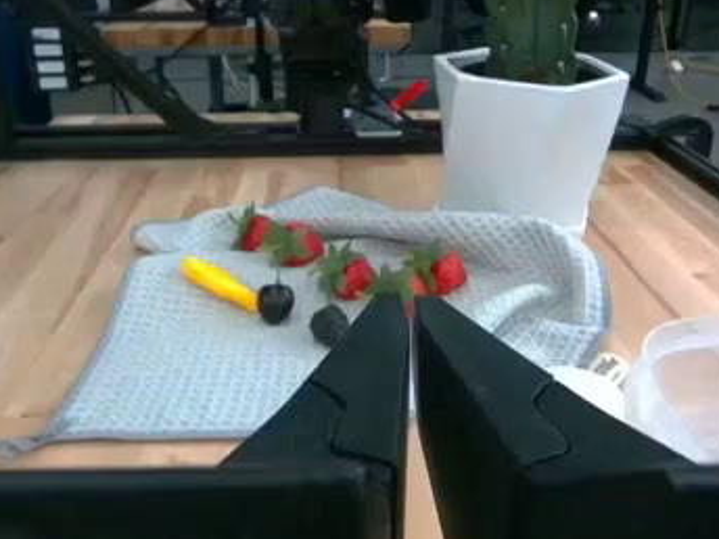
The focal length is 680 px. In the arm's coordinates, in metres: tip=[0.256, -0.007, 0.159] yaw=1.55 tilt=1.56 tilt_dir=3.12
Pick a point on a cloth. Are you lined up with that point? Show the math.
Cloth: pixel (199, 368)
Spot straight below the gripper: below the image
Offset right in the image ≈ -0.102 m
Offset up in the image ≈ 0.233 m
Image right, in the arm's axes = (cos(yaw), sin(yaw)) = (cos(1.55), sin(1.55)) = (0.021, 1.000)
Image up, in the arm's axes = (-sin(yaw), cos(yaw)) = (-1.000, 0.021)
Move = offset right × image right + offset up × image up = -0.102 × (0.021, 1.000) + 0.233 × (-1.000, 0.021) = (-0.235, -0.097) m
Target = tip + move = (0.256, -0.007) + (-0.235, -0.097) = (0.021, -0.104) m
Distance to move = √((-0.235)² + (-0.097)²) = 0.254 m
Lined up (within 0.02 m)? 0.254 ≥ 0.02, so no
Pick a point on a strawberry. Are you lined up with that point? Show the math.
Strawberry: pixel (348, 272)
Spot straight below the gripper: below the image
Offset right in the image ≈ -0.018 m
Offset up in the image ≈ 0.311 m
Image right, in the arm's axes = (cos(yaw), sin(yaw)) = (cos(1.55), sin(1.55)) = (0.021, 1.000)
Image up, in the arm's axes = (-sin(yaw), cos(yaw)) = (-1.000, 0.021)
Move = offset right × image right + offset up × image up = -0.018 × (0.021, 1.000) + 0.311 × (-1.000, 0.021) = (-0.311, -0.011) m
Target = tip + move = (0.256, -0.007) + (-0.311, -0.011) = (-0.055, -0.018) m
Distance to move = √((-0.311)² + (-0.011)²) = 0.311 m
Lined up (within 0.02 m)? 0.311 ≥ 0.02, so no
